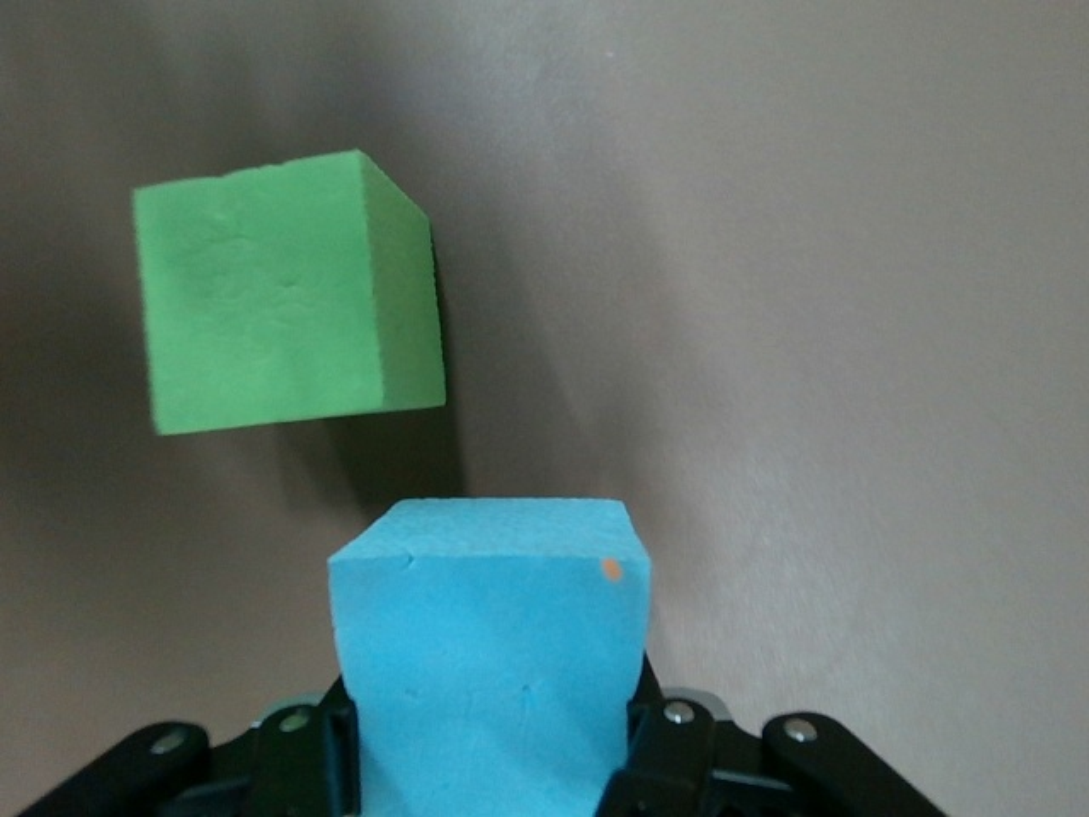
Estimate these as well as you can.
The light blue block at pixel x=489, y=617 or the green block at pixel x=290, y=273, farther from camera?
The green block
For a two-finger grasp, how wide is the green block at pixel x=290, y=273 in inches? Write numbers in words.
Three inches
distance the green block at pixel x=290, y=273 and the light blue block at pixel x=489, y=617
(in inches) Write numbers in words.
Four inches
